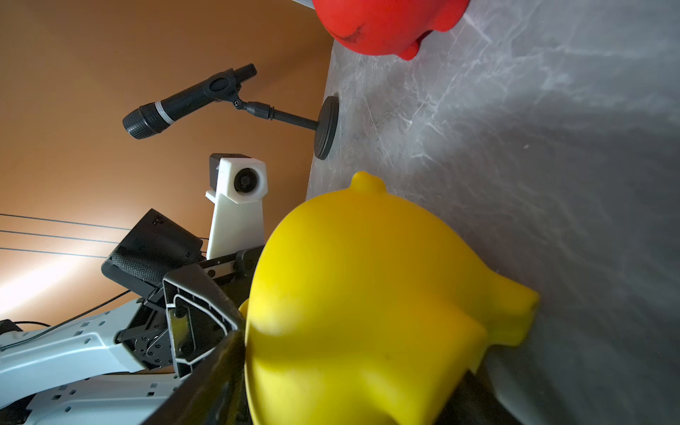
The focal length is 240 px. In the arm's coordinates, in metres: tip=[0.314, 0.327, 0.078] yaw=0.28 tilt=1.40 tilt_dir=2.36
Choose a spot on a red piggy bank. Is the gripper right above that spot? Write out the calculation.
Red piggy bank: at (376, 27)
Going straight down, the gripper lands at: (469, 349)
Offset right in the picture ≈ 0.043 m (as if seen from straight overhead; perspective puts the point's pixel left of the landing spot)
Offset up in the picture ≈ 0.168 m
Picture right, in the arm's axes = (cos(yaw), sin(yaw)) = (cos(0.28), sin(0.28)) = (0.961, 0.276)
Picture up, in the arm's axes = (-sin(yaw), cos(yaw)) = (-0.276, 0.961)
Move = offset right × picture right + offset up × picture up = 0.043 × (0.961, 0.276) + 0.168 × (-0.276, 0.961) = (-0.005, 0.173) m
Target = tip + move = (0.314, 0.327) + (-0.005, 0.173) = (0.309, 0.500) m
Length of the move = √((-0.005)² + 0.173²) = 0.173 m
Lined up (within 0.02 m)? 0.173 ≥ 0.02, so no
